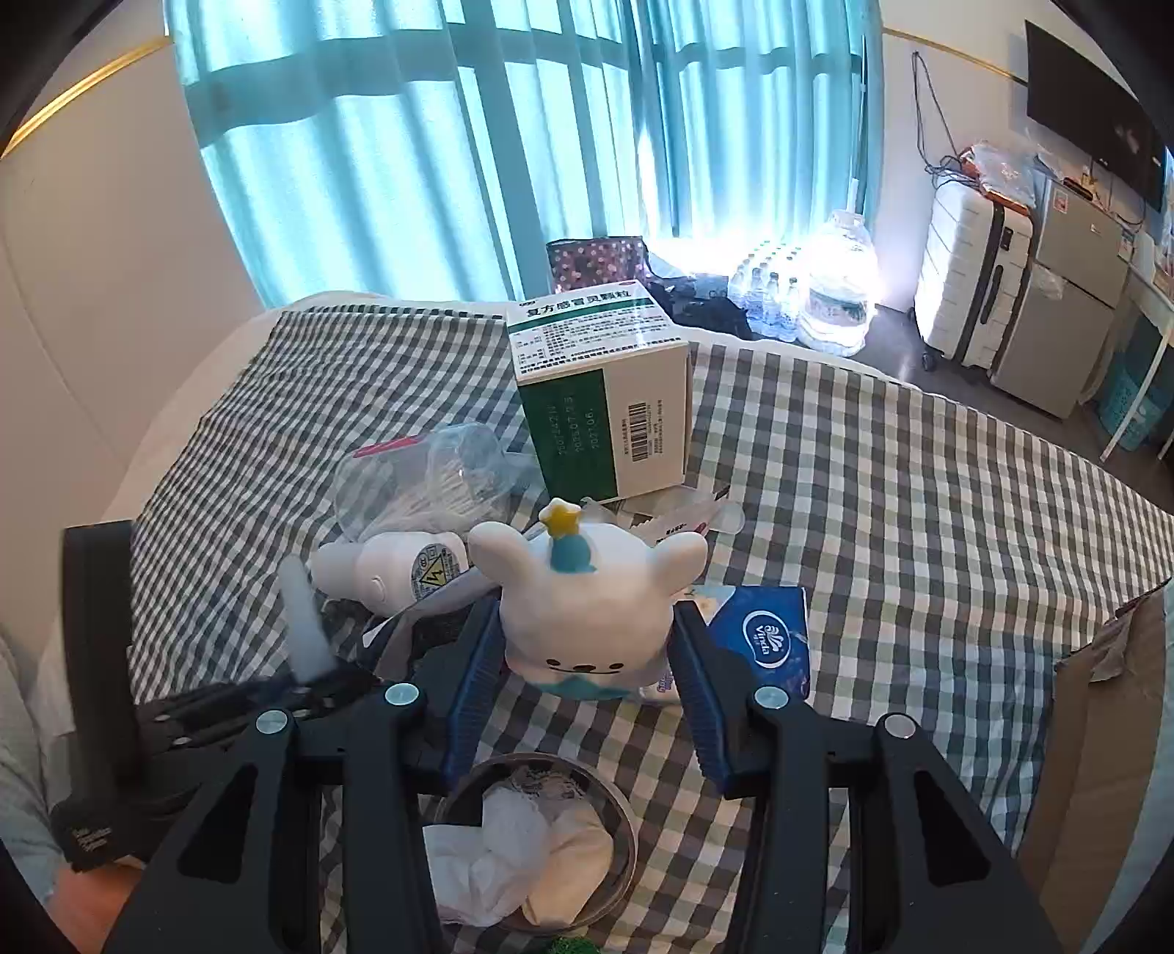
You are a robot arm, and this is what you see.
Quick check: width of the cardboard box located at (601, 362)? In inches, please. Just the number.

2.8

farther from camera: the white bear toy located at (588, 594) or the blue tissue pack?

blue tissue pack

